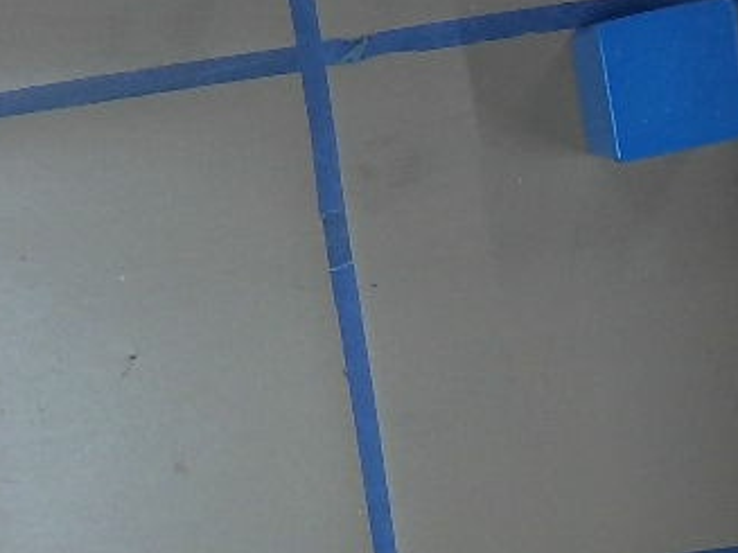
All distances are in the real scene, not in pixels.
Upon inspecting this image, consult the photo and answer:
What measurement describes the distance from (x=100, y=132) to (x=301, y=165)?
3.19 inches

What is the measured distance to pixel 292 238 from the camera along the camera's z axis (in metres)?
0.43

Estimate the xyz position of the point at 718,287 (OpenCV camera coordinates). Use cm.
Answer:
(14.6, 0.5, 43.9)

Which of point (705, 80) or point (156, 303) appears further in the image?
point (156, 303)

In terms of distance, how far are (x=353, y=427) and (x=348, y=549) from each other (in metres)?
0.06

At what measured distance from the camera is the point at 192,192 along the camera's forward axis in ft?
1.42

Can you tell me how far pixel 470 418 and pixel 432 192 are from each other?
0.321ft

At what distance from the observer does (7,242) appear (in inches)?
17.14

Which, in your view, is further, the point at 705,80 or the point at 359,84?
the point at 359,84

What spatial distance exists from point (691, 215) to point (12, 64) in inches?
10.98

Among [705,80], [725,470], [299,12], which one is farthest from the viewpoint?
[725,470]

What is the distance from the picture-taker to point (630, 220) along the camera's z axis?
1.424ft

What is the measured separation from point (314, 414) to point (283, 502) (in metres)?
0.04

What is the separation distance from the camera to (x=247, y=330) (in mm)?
441

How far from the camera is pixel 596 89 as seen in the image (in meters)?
0.39

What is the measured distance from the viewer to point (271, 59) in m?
0.42

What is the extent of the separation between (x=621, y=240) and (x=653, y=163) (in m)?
0.03

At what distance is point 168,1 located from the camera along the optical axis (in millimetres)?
420

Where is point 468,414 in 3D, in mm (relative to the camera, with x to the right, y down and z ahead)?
(43, 59, 448)

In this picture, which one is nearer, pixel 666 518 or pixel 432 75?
pixel 432 75

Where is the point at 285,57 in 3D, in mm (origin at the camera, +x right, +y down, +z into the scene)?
(-33, -86, 424)

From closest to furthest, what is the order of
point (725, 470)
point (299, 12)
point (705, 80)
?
point (705, 80)
point (299, 12)
point (725, 470)

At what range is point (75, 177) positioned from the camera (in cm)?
43.1
